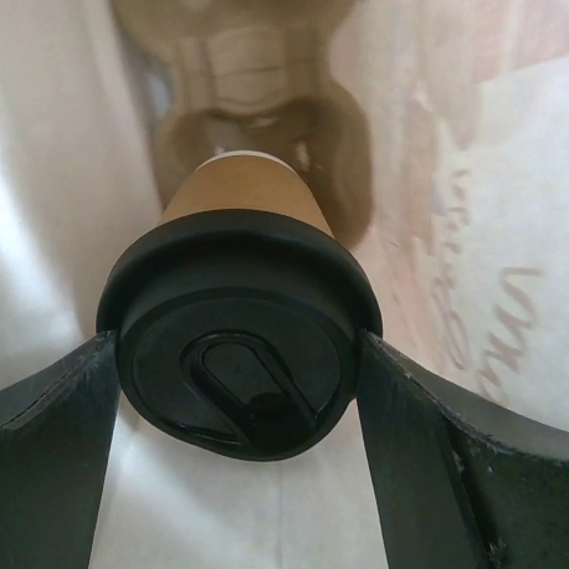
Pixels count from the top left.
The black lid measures 73 mm across.
